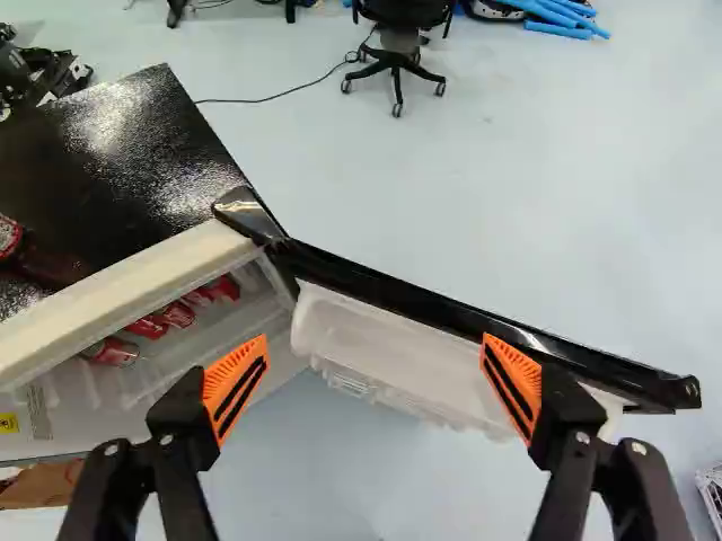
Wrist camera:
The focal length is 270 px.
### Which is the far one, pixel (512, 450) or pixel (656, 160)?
pixel (656, 160)

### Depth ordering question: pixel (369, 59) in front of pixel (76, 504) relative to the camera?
no

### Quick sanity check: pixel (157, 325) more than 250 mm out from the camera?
yes

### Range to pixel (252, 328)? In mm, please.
approximately 650 mm

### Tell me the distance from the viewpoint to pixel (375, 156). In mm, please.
approximately 1497 mm

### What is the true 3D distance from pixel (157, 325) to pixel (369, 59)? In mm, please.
approximately 2152 mm

